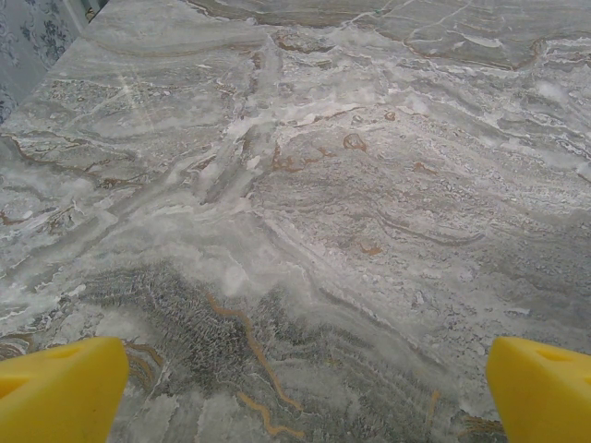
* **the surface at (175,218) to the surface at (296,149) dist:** 3.1 inches.
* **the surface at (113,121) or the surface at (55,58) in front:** The surface at (113,121).
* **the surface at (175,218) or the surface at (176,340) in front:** The surface at (176,340).
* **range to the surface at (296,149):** 8.5 inches.
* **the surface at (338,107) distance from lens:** 9.3 inches.
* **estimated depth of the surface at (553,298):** 6.1 inches.
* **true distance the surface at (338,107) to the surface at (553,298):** 6.3 inches.
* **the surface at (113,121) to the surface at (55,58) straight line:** 8.4 inches.
